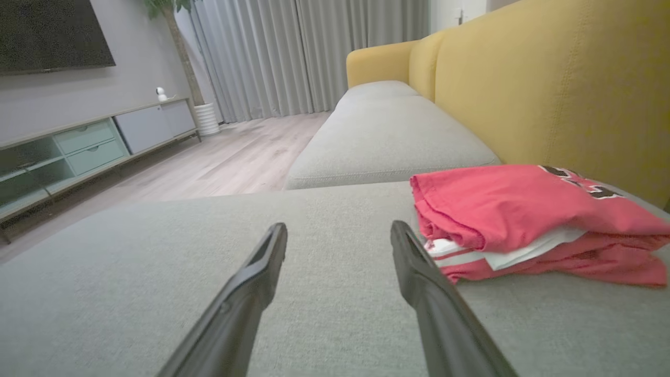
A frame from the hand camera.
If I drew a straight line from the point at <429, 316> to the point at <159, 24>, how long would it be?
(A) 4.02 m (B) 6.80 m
(A) 4.02 m
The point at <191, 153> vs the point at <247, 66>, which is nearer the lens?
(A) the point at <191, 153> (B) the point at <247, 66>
(A) the point at <191, 153>
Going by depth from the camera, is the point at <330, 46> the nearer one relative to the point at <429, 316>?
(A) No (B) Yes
(A) No
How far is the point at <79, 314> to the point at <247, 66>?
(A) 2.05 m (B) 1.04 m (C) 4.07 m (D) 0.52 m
(C) 4.07 m
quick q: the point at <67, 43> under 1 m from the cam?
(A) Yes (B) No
(B) No
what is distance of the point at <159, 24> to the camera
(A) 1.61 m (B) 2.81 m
(B) 2.81 m
